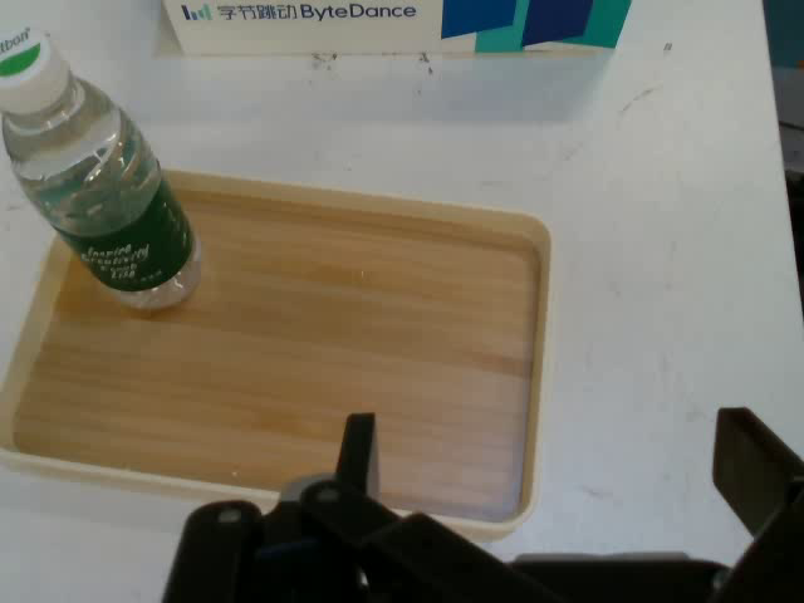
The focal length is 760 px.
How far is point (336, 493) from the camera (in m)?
0.131
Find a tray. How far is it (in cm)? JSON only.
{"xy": [339, 304], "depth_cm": 46.1}
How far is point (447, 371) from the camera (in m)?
0.444
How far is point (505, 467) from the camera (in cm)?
42.2
